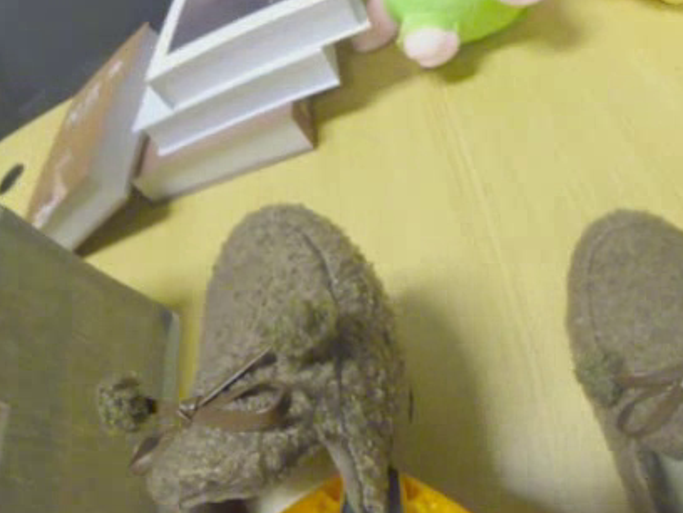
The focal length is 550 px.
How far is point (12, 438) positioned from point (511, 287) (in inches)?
11.05

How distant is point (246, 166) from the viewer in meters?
0.437

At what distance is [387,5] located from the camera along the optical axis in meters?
0.410

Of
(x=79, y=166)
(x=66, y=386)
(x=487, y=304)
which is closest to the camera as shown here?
(x=66, y=386)

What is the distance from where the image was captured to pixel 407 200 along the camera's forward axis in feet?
1.202

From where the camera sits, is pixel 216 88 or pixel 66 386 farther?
pixel 216 88

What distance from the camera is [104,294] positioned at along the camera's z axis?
1.026ft

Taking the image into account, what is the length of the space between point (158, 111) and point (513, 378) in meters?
0.342

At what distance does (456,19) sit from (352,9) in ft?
0.261

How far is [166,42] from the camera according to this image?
40.4 centimetres

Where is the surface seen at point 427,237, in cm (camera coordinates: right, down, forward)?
(5.4, -1.4, 34.5)

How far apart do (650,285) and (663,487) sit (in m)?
0.096

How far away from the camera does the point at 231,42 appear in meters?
0.362

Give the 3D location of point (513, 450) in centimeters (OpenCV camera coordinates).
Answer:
(8.7, 11.3, 25.5)

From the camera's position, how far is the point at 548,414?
0.258 m

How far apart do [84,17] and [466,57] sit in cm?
66.5

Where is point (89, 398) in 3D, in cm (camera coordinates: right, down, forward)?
(-14.1, 8.8, 27.4)

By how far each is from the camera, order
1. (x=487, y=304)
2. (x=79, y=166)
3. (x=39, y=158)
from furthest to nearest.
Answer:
(x=39, y=158)
(x=79, y=166)
(x=487, y=304)

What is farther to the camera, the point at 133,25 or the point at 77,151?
the point at 133,25

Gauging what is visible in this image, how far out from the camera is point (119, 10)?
2.441 feet

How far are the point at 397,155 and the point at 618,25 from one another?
0.227 meters

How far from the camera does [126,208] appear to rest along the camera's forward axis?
19.02 inches

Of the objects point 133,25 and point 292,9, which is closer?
point 292,9
